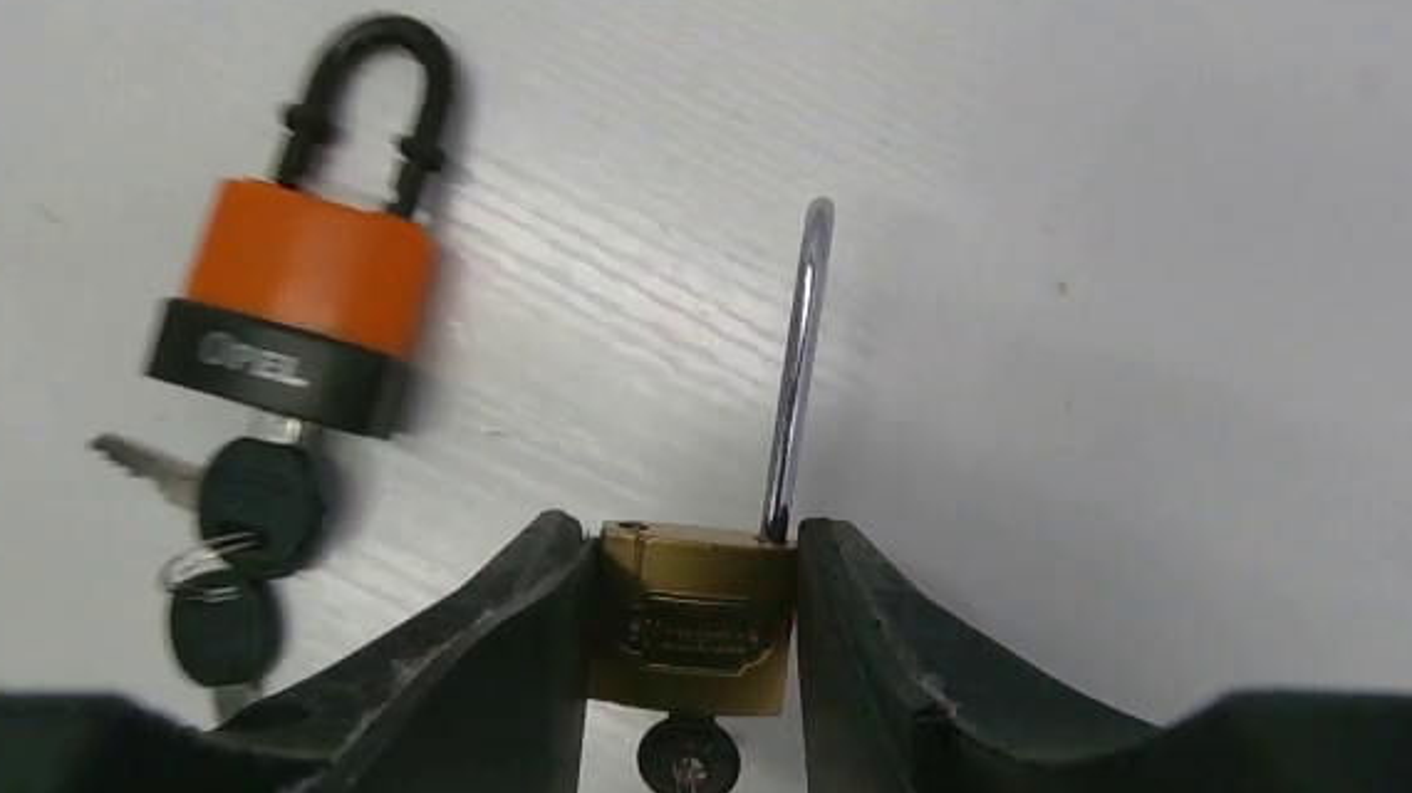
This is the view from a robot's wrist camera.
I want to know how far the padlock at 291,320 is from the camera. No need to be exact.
Roughly 18 centimeters.
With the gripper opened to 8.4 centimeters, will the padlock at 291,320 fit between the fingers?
Yes.
